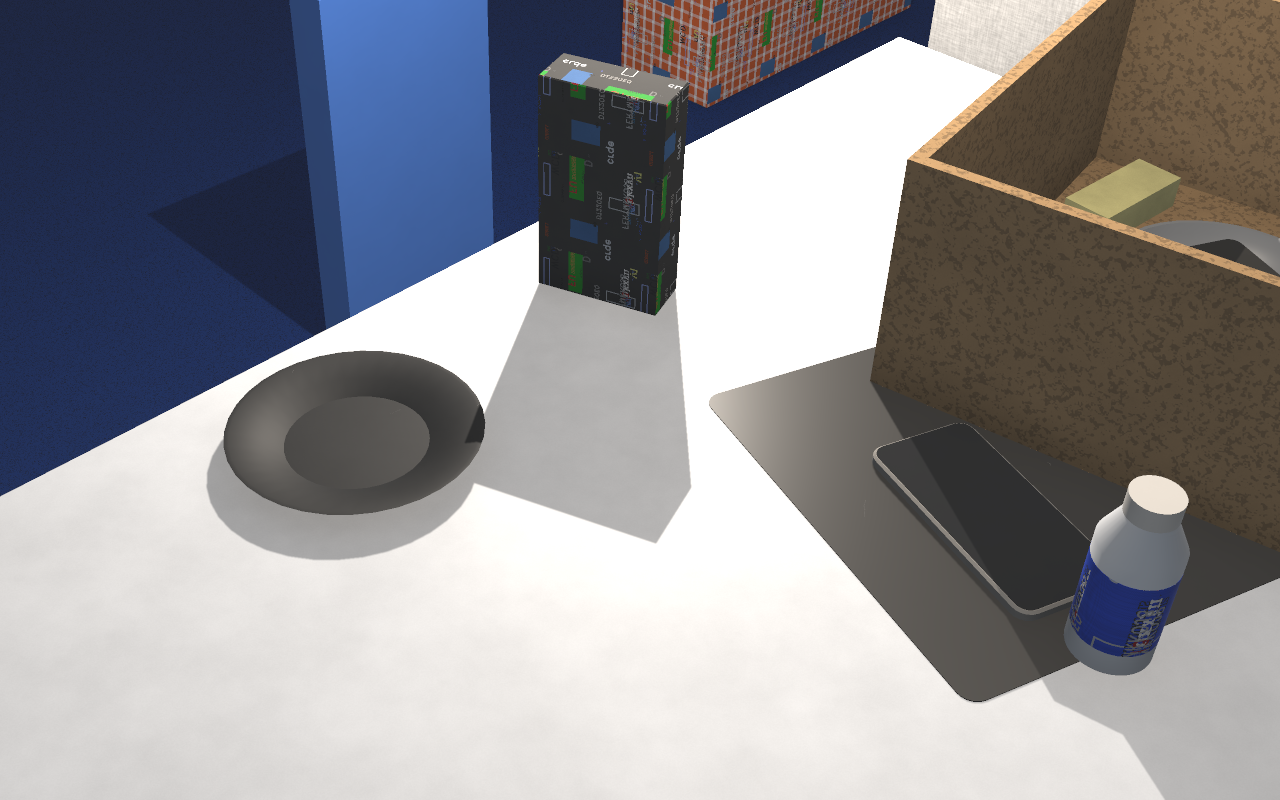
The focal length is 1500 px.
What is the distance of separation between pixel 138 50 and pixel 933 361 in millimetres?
2503

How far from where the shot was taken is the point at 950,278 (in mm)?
937

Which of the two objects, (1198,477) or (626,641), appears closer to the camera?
(626,641)

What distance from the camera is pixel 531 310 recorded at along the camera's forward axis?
106.7 centimetres

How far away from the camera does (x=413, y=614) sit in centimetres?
83.4

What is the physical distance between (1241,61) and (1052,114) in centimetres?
17.6

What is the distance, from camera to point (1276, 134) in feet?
3.84

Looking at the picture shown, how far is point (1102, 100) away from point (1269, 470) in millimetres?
441

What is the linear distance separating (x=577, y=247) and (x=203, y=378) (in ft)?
4.30

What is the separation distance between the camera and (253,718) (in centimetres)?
77.3

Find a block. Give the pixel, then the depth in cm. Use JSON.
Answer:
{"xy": [1129, 194], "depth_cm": 117.0}

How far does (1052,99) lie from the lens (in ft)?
3.58

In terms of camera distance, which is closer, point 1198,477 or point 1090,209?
point 1198,477

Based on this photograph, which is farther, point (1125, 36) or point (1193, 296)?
point (1125, 36)

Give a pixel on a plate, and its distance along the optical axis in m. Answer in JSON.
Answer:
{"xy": [354, 432], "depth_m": 0.948}

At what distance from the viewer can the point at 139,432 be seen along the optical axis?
0.95 meters

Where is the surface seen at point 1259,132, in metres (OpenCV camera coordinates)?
(0.485, -0.209, 1.178)

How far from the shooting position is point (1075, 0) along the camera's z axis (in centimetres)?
139.1

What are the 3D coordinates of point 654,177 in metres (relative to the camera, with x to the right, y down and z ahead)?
(0.010, -0.148, 1.000)
